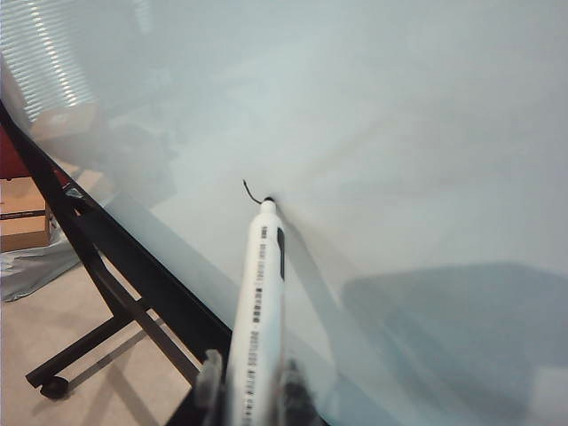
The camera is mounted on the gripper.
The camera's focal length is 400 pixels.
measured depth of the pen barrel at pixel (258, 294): 0.116 m
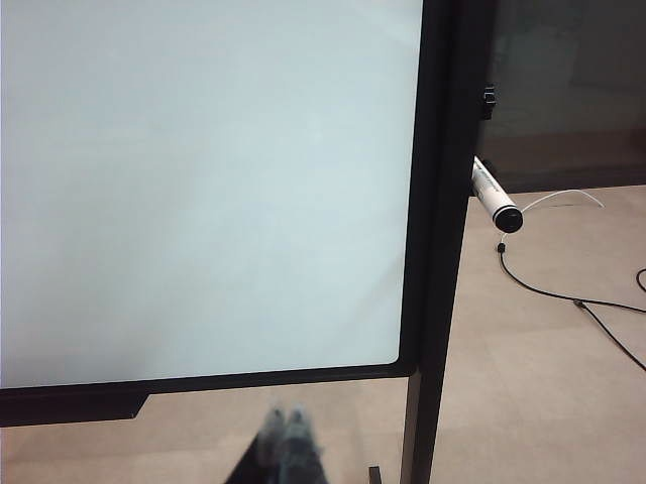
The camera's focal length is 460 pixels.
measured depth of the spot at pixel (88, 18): 0.251 m
